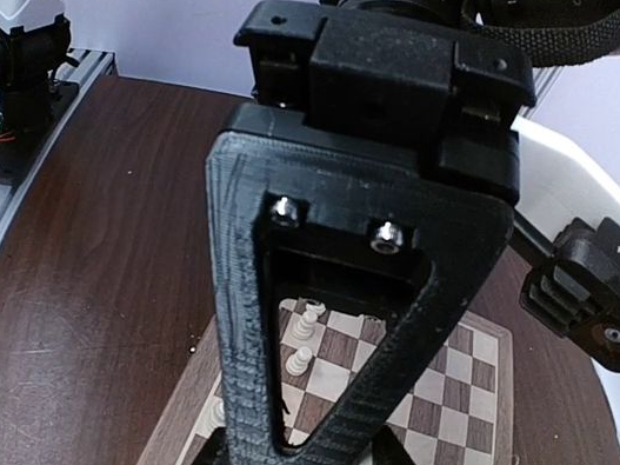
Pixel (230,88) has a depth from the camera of 23.7 in.
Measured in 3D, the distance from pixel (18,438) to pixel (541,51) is 14.1 in.
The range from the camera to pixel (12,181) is 12.7 in.
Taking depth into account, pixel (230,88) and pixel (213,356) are 18.2 in apart.
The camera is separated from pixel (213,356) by 10.7 in.
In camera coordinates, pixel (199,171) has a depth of 16.8 in.
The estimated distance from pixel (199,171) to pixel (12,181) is 8.1 in.
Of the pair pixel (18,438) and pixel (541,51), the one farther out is pixel (18,438).
